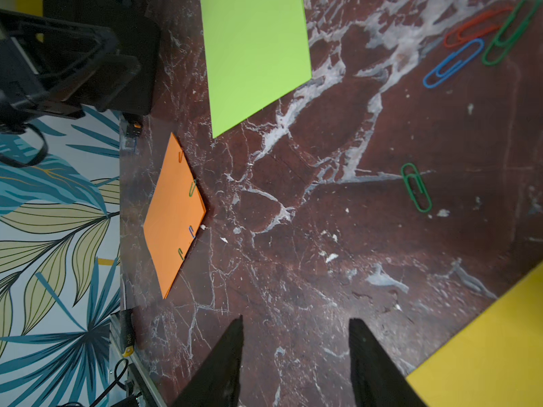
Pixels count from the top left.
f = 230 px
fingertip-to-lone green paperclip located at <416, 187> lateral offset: right by 7 cm
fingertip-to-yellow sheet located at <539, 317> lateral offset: right by 11 cm
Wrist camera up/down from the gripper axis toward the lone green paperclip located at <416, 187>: up
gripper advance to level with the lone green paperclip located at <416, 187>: 6 cm
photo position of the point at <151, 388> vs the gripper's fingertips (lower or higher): lower
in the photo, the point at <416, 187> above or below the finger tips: above
